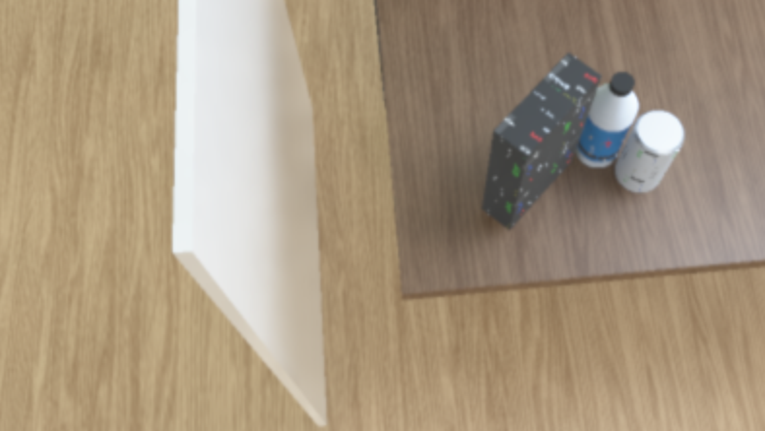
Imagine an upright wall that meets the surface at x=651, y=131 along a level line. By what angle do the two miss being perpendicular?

~1 deg

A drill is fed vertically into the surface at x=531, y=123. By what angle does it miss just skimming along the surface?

~90 deg

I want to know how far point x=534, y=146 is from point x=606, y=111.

~6.7 in

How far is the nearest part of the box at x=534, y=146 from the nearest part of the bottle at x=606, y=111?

~0.5 in

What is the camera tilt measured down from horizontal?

~66 deg

